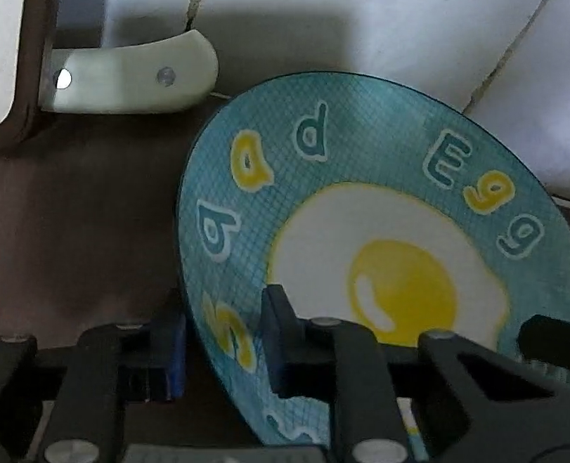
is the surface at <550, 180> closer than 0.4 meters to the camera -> Yes
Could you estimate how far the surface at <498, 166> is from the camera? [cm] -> 25.3 centimeters
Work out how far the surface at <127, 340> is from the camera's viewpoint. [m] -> 0.100 meters
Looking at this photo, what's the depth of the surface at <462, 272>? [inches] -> 9.0 inches
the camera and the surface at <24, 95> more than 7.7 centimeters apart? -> Yes
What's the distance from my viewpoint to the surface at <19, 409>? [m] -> 0.079 meters
